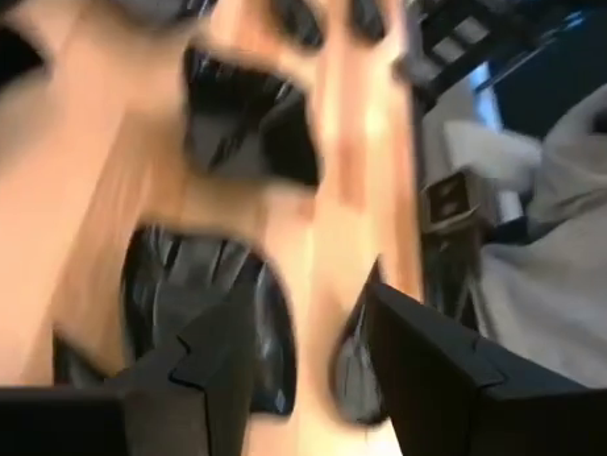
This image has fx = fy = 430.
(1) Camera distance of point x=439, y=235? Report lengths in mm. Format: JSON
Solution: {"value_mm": 321}
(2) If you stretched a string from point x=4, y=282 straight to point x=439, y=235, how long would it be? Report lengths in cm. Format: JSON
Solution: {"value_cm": 27.1}
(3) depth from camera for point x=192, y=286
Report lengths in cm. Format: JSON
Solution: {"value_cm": 17.8}
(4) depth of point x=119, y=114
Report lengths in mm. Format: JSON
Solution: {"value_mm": 220}
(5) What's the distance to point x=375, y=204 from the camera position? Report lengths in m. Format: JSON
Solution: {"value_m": 0.312}
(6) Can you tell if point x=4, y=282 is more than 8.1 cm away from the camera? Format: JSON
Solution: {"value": true}
